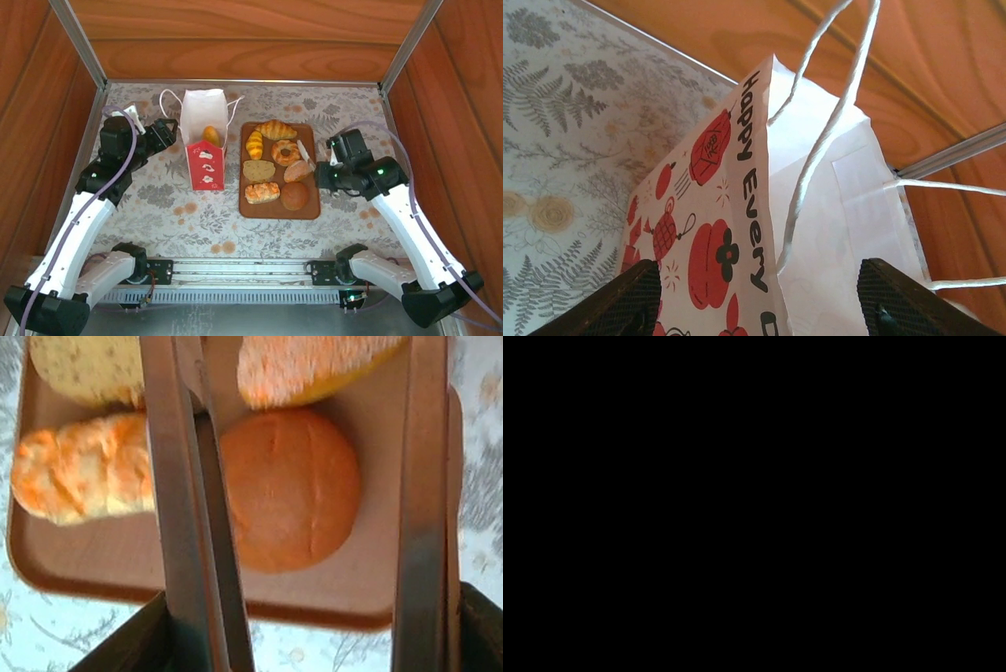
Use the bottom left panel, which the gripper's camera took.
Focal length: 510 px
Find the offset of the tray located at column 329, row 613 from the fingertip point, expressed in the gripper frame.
Right: 1 cm / down: 16 cm / forward: 16 cm.
